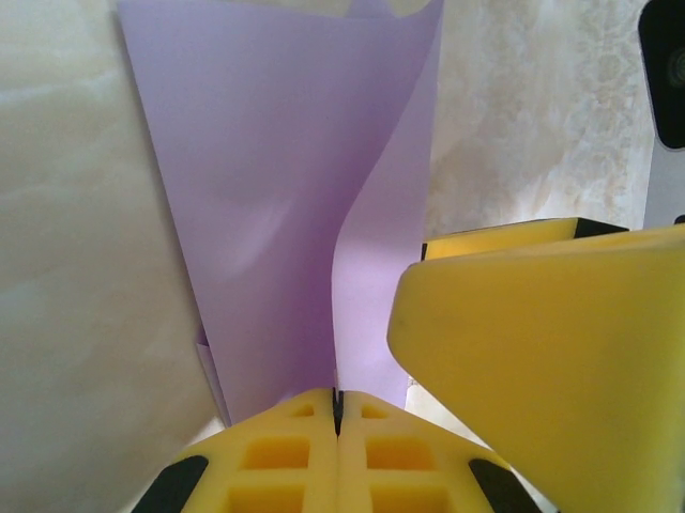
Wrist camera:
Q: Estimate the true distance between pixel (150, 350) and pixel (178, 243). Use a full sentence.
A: Taking depth into account, pixel (150, 350) and pixel (178, 243) are 0.022 m apart.
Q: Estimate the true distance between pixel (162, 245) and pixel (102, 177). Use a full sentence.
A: Taking depth into account, pixel (162, 245) and pixel (102, 177) are 0.016 m apart.
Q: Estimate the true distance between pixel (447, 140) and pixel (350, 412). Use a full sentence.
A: Taking depth into account, pixel (447, 140) and pixel (350, 412) are 0.106 m apart.
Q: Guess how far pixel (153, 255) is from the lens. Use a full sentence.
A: The distance from the camera to pixel (153, 255) comes out to 0.080 m.
